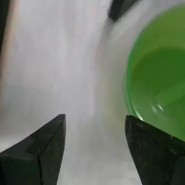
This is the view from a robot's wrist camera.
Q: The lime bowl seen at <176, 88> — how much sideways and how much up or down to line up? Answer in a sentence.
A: Move 7.8 centimeters right and 0.7 centimeters up to align with the lime bowl seen at <176, 88>.
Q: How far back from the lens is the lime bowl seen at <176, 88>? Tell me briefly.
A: 15.2 centimeters or so.
